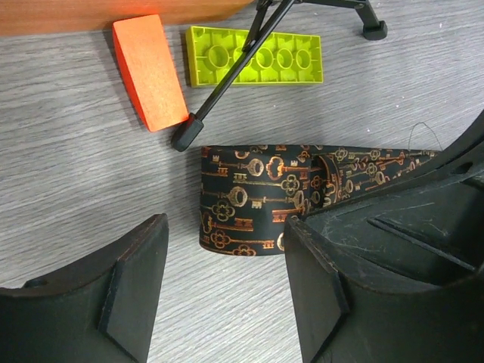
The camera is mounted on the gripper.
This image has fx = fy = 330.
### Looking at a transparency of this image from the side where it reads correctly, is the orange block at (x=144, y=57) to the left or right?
left

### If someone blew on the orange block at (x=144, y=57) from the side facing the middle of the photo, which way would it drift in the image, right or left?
left

